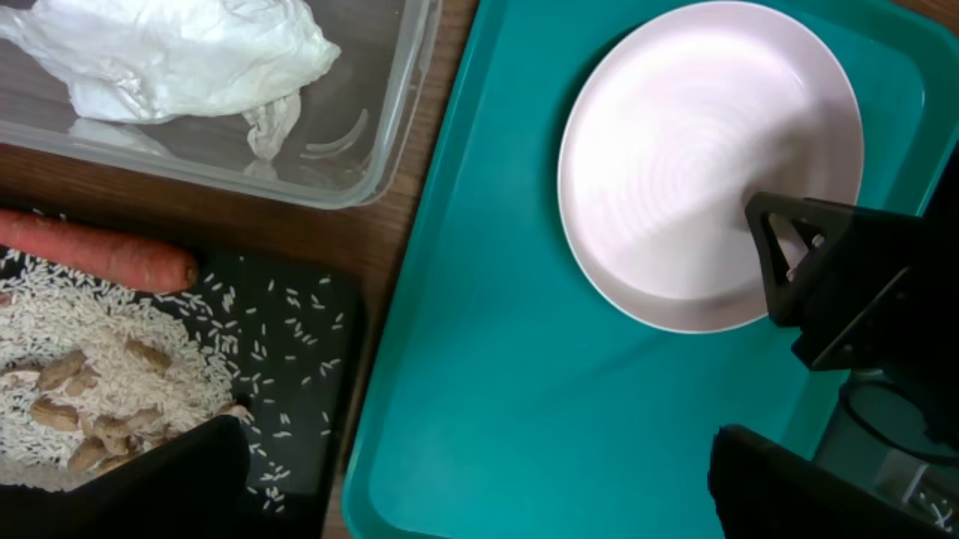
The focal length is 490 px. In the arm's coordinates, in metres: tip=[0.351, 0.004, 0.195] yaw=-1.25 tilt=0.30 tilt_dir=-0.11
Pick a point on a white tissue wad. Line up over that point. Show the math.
White tissue wad: at (155, 60)
Where the gripper would land: (436, 267)
Gap right in the image ≈ -0.128 m
Gap up in the image ≈ 0.104 m
Image right, in the arm's axes = (cos(yaw), sin(yaw)) = (cos(-1.25), sin(-1.25)) = (0.315, -0.949)
Image up, in the arm's axes = (-sin(yaw), cos(yaw)) = (0.949, 0.315)
Move = gap right × image right + gap up × image up = -0.128 × (0.315, -0.949) + 0.104 × (0.949, 0.315) = (0.058, 0.154) m
New position = tip + move = (0.351, 0.004) + (0.058, 0.154) = (0.409, 0.158) m
Length of the move = √(0.058² + 0.154²) = 0.165 m
Already lined up (within 0.02 m)? 0.165 ≥ 0.02, so no
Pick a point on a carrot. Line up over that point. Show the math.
Carrot: at (138, 262)
Where the gripper would land: (436, 267)
Gap right in the image ≈ -0.152 m
Gap up in the image ≈ 0.009 m
Image right, in the arm's axes = (cos(yaw), sin(yaw)) = (cos(-1.25), sin(-1.25)) = (0.315, -0.949)
Image up, in the arm's axes = (-sin(yaw), cos(yaw)) = (0.949, 0.315)
Move = gap right × image right + gap up × image up = -0.152 × (0.315, -0.949) + 0.009 × (0.949, 0.315) = (-0.039, 0.147) m
New position = tip + move = (0.351, 0.004) + (-0.039, 0.147) = (0.312, 0.151) m
Length of the move = √((-0.039)² + 0.147²) = 0.152 m
Already lined up (within 0.02 m)? 0.152 ≥ 0.02, so no
